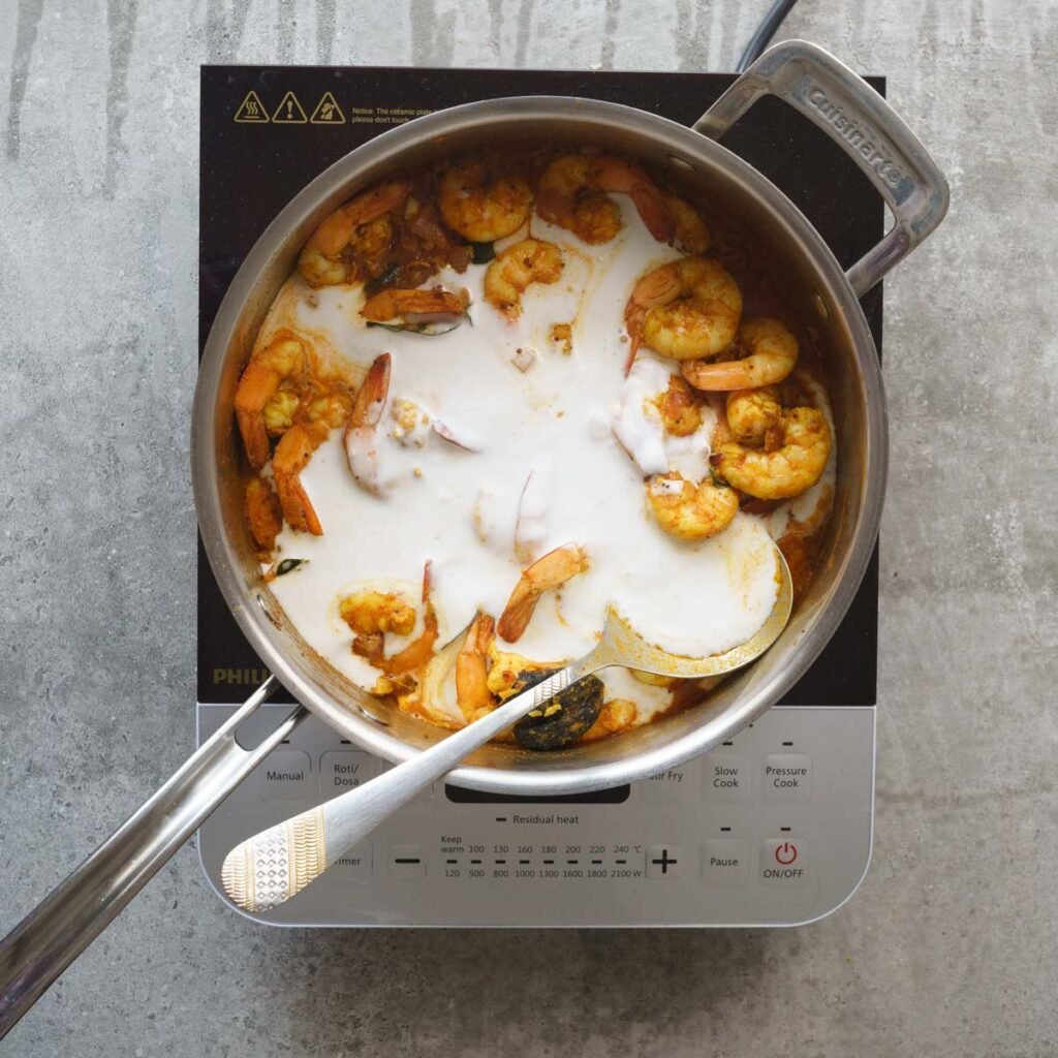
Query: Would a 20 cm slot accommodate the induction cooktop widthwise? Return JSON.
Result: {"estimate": false}
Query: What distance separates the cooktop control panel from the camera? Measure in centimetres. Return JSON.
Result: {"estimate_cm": 66.4}
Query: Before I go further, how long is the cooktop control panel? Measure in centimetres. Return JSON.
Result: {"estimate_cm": 27.4}
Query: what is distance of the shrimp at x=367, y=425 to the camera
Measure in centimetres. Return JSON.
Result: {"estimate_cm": 63.9}
